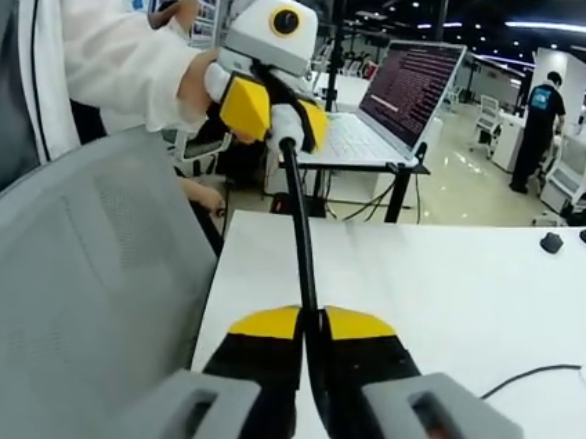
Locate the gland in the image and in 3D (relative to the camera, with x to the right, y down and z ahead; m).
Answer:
(285, 129), at (-0.004, -0.046, 0.143)

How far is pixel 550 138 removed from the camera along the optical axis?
2365 millimetres

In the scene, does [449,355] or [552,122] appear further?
[552,122]

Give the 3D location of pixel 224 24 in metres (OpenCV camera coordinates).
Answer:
(-1.034, -2.697, 3.352)

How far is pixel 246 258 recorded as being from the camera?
47.3 cm

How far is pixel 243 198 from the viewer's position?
78.34 inches

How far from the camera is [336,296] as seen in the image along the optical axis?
42.4 centimetres

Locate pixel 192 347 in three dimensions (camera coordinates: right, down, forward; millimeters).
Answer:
(-133, 172, 345)

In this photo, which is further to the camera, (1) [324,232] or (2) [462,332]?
(1) [324,232]

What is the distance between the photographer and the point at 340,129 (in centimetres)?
64.3

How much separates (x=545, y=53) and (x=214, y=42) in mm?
6006

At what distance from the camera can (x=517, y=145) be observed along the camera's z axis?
296.1cm

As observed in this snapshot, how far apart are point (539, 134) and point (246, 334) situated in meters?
3.796

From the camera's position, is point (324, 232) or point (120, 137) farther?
point (324, 232)

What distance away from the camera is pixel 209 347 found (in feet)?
1.072

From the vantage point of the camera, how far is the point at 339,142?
1.863 ft

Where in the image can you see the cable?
(303,238)

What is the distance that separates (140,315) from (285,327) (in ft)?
0.868

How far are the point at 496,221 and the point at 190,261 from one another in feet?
8.625
